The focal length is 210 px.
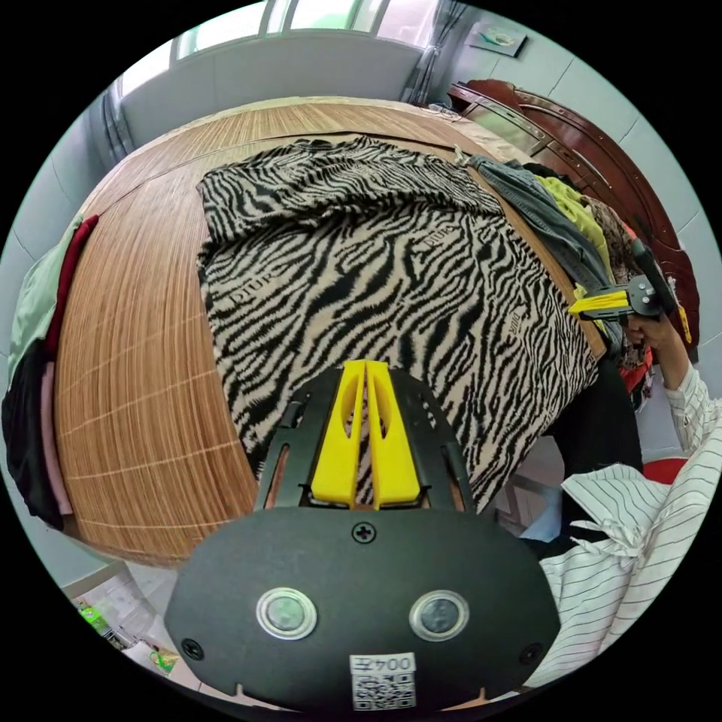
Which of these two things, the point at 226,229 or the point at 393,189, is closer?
the point at 226,229

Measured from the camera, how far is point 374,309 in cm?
25.3

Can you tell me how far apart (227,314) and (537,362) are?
0.449 m

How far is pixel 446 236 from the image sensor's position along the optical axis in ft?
1.021

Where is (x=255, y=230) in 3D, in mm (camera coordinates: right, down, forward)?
(-157, -199, 244)

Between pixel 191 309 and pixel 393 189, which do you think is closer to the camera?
pixel 191 309

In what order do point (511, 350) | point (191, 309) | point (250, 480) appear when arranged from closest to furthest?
point (250, 480) < point (191, 309) < point (511, 350)

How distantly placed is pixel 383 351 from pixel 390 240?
188 millimetres

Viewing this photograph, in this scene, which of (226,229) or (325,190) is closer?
(226,229)

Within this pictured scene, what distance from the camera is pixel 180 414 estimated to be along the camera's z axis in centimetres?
18.0

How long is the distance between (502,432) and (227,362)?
340mm

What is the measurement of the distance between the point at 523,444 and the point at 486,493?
89 mm

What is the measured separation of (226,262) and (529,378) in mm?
463

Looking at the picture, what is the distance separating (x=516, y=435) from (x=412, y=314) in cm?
21.8

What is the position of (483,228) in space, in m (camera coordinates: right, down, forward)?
(0.255, -0.303, 0.354)

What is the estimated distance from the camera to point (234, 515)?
164 millimetres

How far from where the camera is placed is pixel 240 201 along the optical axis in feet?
0.844

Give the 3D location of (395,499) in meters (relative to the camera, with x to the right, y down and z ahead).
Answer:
(0.010, 0.042, 0.061)

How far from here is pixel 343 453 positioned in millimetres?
73

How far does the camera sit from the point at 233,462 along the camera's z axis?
0.179 metres

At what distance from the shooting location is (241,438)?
0.185 m

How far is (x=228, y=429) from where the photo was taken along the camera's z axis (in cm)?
18.7

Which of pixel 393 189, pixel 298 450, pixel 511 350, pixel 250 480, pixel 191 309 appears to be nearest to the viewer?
pixel 298 450
